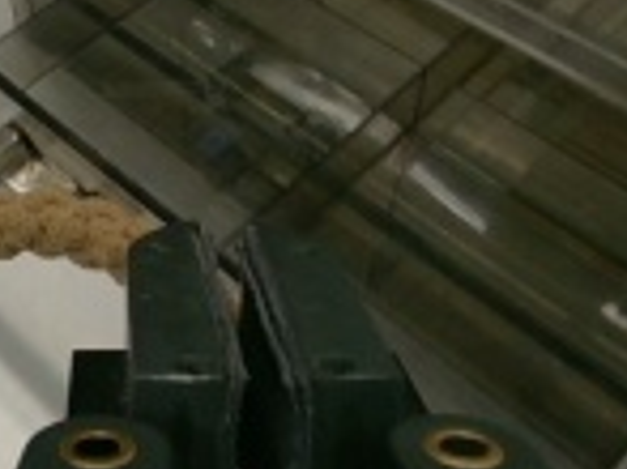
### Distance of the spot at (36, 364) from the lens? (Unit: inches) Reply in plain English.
The depth of the spot at (36, 364) is 9.5 in.

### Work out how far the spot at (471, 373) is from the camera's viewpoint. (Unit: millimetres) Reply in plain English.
The camera is separated from the spot at (471, 373) by 248 mm.

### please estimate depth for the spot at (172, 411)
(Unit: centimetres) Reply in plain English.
Seen from the camera, the spot at (172, 411) lies at a depth of 7.7 cm.

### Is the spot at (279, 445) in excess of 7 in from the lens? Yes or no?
no

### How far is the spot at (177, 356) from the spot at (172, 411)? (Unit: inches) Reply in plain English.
The Euclidean distance from the spot at (177, 356) to the spot at (172, 411) measures 0.2 in.

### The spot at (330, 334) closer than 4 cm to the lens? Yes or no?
no

